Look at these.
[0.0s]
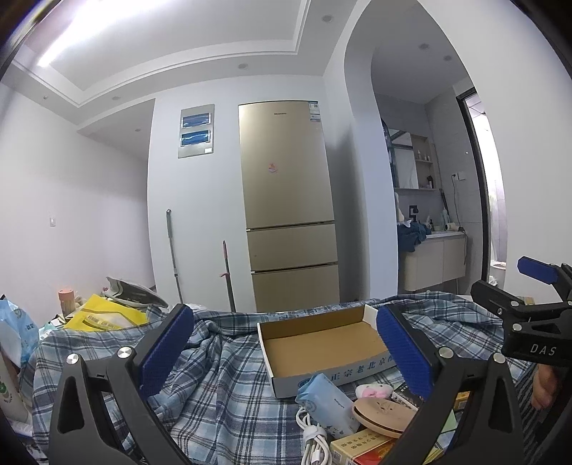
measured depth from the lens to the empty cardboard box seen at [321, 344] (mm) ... 376
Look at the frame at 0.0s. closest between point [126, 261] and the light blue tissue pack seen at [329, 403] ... light blue tissue pack seen at [329, 403]
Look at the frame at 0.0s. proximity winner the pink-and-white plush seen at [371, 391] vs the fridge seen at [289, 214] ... pink-and-white plush
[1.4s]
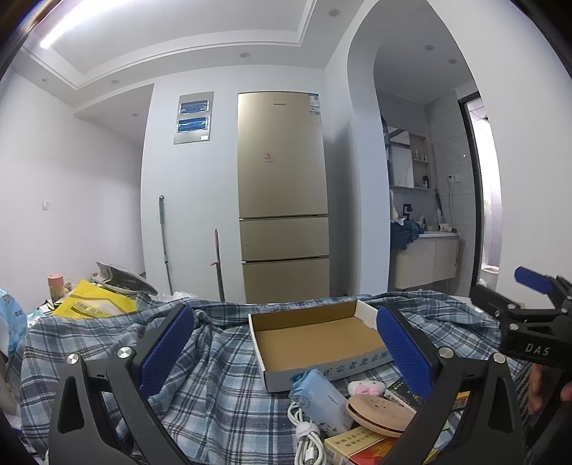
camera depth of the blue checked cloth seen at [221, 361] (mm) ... 297
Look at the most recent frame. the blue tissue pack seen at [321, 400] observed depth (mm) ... 165
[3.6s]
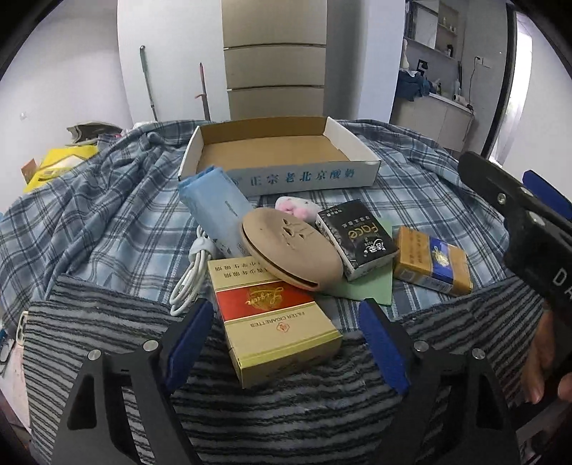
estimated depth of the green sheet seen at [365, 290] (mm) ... 167
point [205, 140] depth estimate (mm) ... 343
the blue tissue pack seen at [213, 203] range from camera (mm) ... 158
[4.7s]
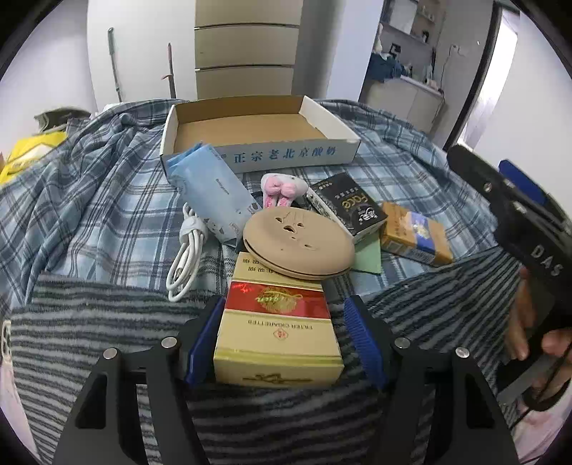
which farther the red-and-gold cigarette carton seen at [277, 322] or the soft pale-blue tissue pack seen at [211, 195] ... soft pale-blue tissue pack
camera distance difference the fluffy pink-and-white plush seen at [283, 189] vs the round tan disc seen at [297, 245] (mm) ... 65
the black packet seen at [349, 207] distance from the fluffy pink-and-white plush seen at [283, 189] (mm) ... 62
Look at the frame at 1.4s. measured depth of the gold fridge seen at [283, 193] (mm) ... 1242
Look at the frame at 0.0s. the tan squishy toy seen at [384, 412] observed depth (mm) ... 139
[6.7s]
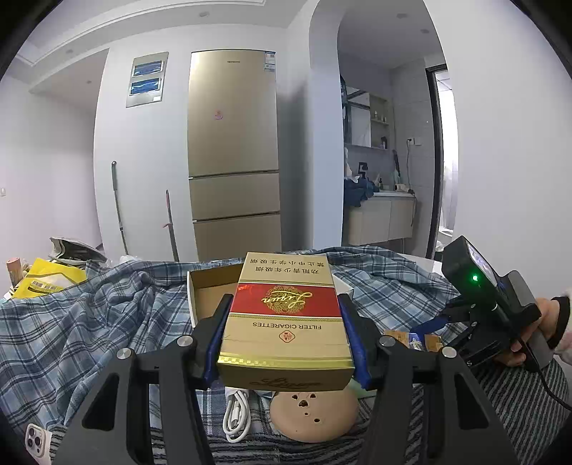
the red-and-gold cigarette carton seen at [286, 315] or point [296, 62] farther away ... point [296, 62]
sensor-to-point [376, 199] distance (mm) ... 1566
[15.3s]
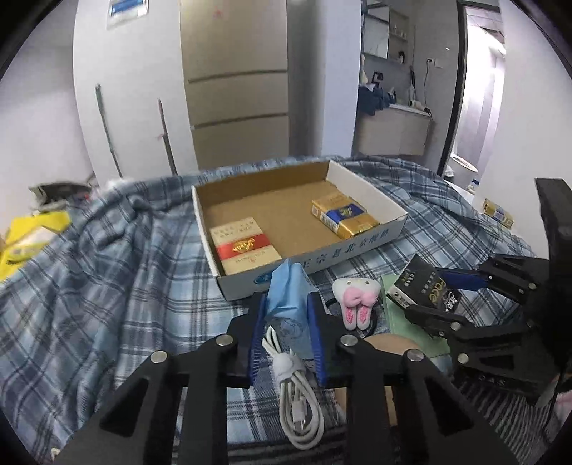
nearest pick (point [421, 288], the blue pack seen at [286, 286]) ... blue pack seen at [286, 286]
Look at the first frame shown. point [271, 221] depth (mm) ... 1256
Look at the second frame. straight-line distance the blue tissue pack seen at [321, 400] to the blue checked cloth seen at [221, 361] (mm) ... 191
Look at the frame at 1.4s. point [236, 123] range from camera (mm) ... 1631
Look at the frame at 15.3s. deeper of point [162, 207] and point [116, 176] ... point [116, 176]
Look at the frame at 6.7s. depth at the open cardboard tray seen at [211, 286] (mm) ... 410
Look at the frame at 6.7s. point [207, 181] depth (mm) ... 1133
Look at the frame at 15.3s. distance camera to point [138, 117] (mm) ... 1105
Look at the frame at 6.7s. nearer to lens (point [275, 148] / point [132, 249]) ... point [275, 148]
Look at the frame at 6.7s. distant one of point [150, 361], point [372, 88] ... point [372, 88]
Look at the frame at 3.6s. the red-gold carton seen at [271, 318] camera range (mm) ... 112
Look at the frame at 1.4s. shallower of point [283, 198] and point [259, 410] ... point [259, 410]
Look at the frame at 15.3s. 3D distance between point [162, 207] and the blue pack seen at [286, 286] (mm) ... 295
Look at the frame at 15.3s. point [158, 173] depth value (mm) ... 1429
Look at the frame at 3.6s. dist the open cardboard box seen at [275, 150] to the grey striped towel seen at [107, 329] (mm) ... 325
